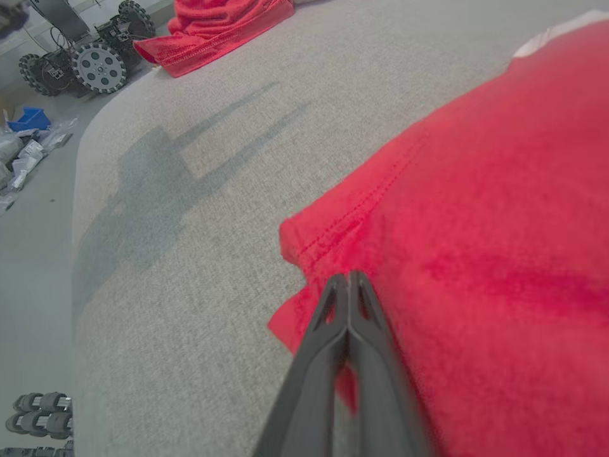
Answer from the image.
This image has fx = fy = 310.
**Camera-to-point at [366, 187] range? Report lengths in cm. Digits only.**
11.9

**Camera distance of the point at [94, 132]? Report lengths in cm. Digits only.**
32.8

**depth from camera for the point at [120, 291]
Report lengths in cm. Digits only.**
16.7

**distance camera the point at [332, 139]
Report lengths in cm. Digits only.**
16.4

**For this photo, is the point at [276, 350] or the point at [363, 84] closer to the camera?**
point at [276, 350]

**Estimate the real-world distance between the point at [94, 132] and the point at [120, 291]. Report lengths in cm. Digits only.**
22.9

